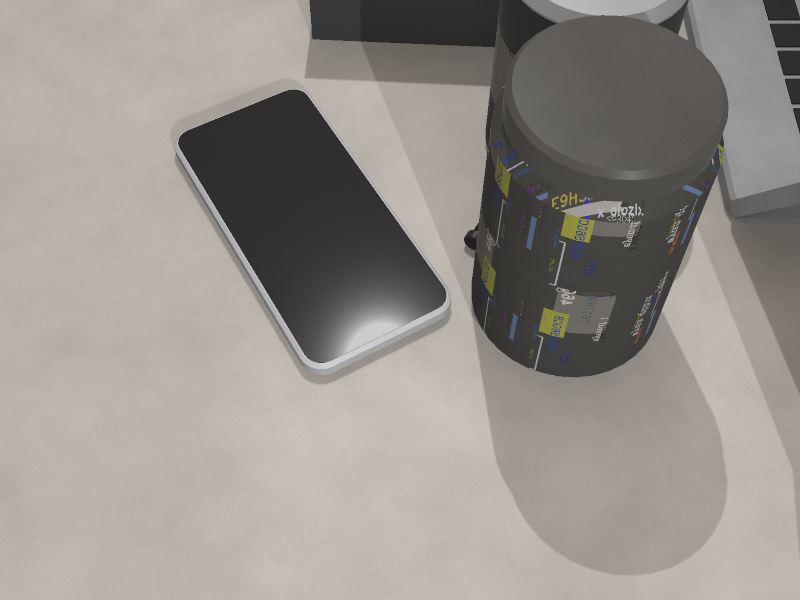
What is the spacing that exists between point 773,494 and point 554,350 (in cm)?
10.1

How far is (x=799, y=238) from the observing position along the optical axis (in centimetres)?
48.1

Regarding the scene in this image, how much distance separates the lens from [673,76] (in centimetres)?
35.5

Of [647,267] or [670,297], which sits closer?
[647,267]

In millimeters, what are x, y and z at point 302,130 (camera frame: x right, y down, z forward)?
(-46, -80, 502)

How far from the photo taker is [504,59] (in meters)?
0.445

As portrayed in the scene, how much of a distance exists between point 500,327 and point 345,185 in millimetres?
106

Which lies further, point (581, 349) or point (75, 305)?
point (75, 305)

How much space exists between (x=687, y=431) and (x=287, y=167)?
0.211 meters

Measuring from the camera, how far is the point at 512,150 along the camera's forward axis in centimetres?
35.8

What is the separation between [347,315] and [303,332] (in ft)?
0.065

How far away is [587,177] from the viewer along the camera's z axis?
33.6cm

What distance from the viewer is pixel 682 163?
335 millimetres

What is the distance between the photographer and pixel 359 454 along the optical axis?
422mm

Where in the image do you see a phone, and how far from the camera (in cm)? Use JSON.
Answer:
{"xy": [312, 231], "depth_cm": 47.0}

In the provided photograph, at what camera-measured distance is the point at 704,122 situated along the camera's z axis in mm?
344

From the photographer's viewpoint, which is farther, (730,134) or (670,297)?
(730,134)

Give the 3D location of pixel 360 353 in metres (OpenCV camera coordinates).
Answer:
(-0.016, 0.022, 0.440)
